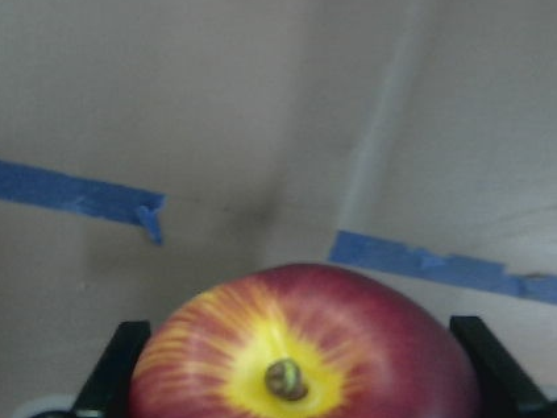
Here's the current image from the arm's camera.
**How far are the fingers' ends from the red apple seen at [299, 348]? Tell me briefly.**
Distance is 3.8 cm.

